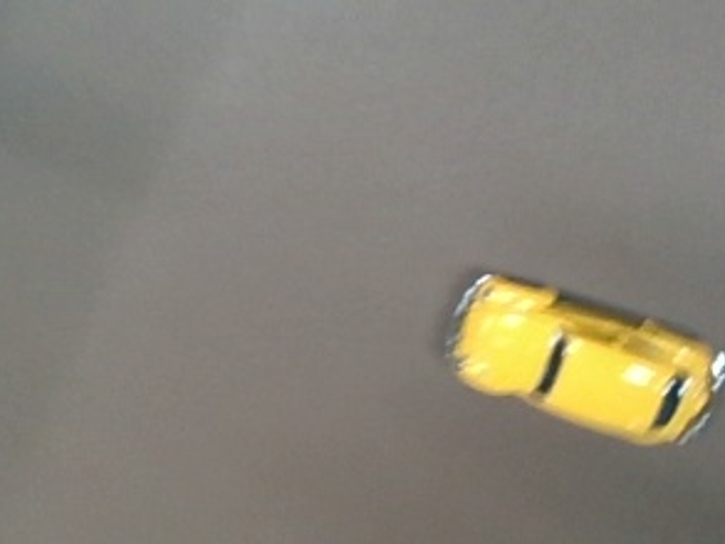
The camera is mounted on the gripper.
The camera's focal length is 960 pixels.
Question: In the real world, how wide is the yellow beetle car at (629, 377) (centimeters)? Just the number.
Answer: 5.1

